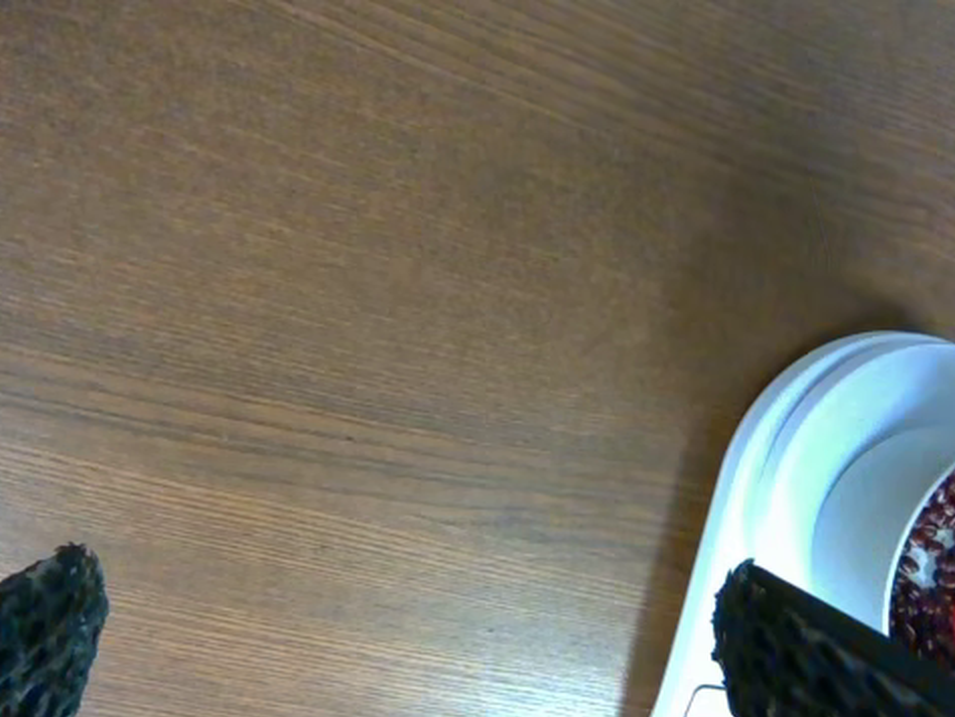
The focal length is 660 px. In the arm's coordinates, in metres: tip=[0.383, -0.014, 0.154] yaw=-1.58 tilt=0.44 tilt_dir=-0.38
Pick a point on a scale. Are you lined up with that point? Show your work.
Scale: pixel (885, 383)
Spot straight below the gripper: (349, 431)
Gap right in the image ≈ 0.206 m
Gap up in the image ≈ 0.021 m
Image right, in the arm's axes = (cos(yaw), sin(yaw)) = (cos(-1.58), sin(-1.58)) = (-0.009, -1.000)
Image up, in the arm's axes = (-sin(yaw), cos(yaw)) = (1.000, -0.009)
Move = gap right × image right + gap up × image up = 0.206 × (-0.009, -1.000) + 0.021 × (1.000, -0.009) = (0.019, -0.206) m
Goal = tip + move = (0.383, -0.014) + (0.019, -0.206) = (0.402, -0.220) m
Length of the move = √(0.019² + (-0.206)²) = 0.207 m
Lined up (within 0.02 m)? 0.207 ≥ 0.02, so no
